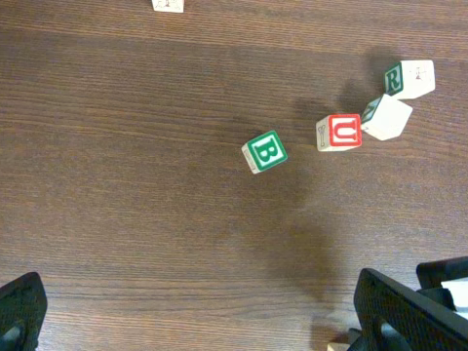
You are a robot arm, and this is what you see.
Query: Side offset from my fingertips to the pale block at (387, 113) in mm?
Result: 175 to the right
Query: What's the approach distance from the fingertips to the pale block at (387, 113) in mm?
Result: 222
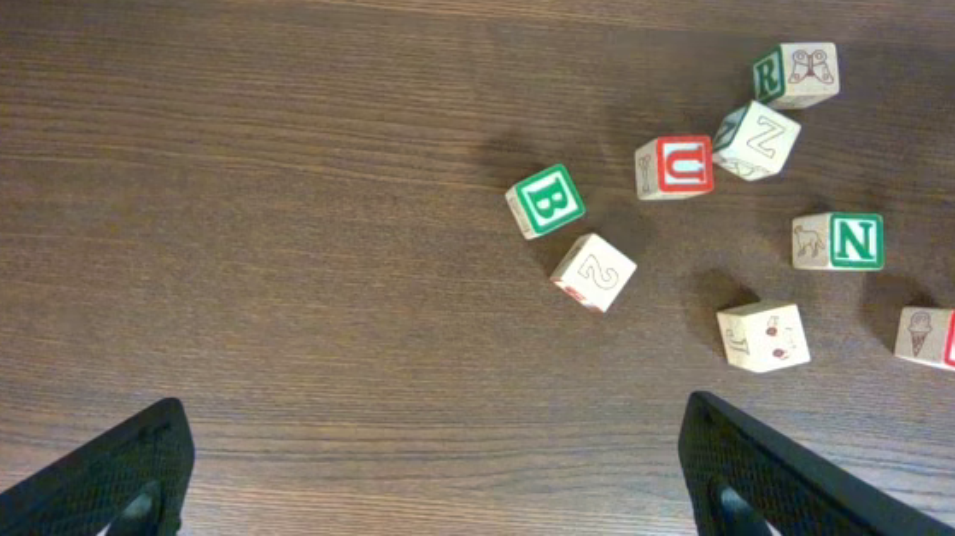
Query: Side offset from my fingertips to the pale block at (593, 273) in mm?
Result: 81 to the right
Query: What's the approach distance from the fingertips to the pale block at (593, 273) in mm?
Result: 181
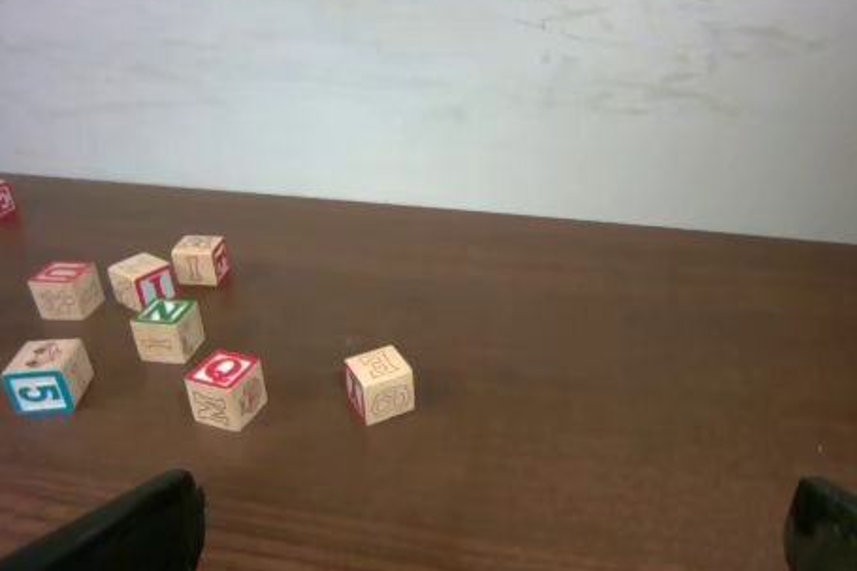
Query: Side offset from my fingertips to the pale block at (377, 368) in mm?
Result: 67 to the left
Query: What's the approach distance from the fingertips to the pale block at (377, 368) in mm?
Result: 226
